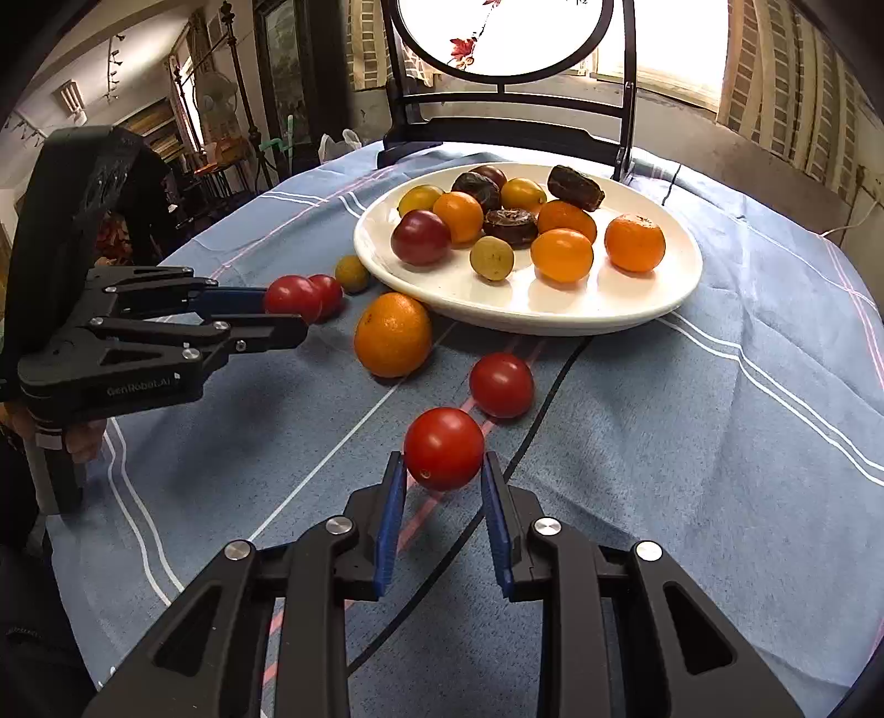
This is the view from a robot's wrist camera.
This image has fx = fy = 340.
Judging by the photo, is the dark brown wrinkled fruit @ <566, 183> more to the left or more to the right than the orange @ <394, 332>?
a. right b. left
a

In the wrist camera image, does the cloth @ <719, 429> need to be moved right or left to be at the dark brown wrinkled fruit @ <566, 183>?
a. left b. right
a

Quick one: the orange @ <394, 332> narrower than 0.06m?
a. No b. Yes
b

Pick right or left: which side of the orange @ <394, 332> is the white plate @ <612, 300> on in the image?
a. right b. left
a

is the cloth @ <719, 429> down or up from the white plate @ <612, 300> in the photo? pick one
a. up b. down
b

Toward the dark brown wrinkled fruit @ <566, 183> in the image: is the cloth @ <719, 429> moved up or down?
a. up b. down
a

